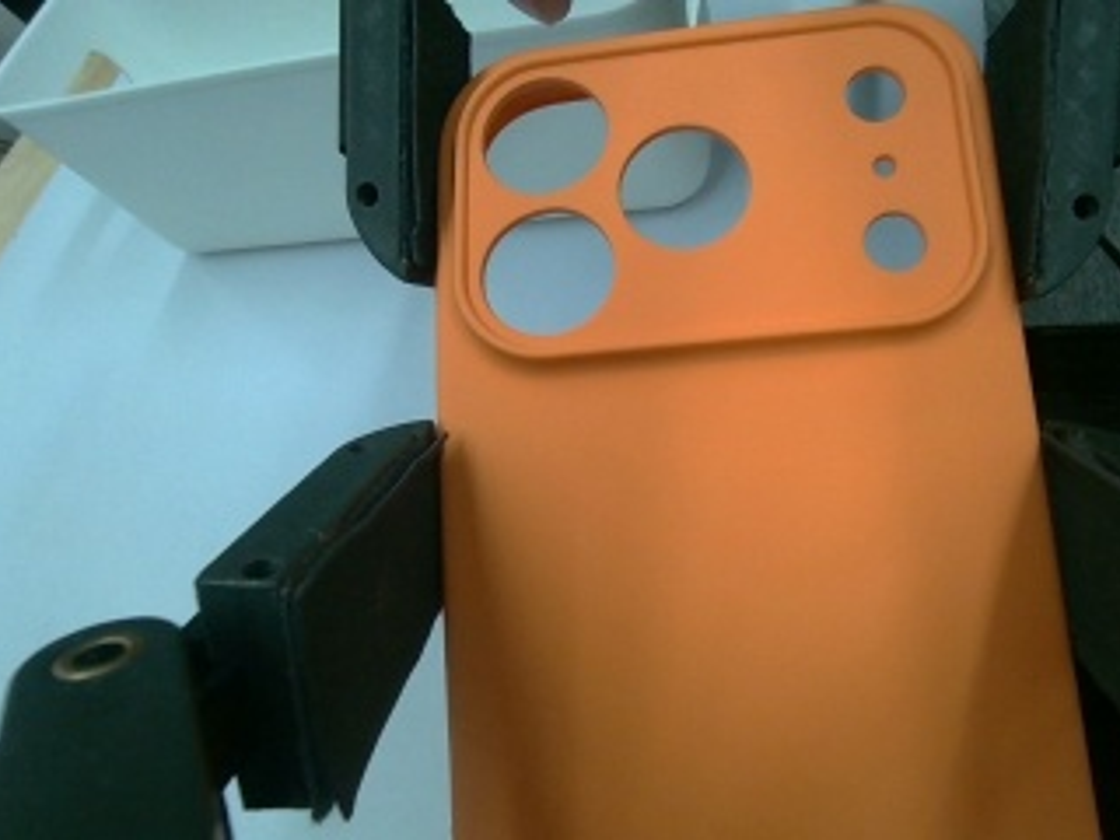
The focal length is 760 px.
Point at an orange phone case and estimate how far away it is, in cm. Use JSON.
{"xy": [761, 659], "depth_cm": 8.1}
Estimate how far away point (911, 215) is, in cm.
8.9
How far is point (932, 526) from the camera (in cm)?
8.3
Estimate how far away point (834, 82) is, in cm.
9.2
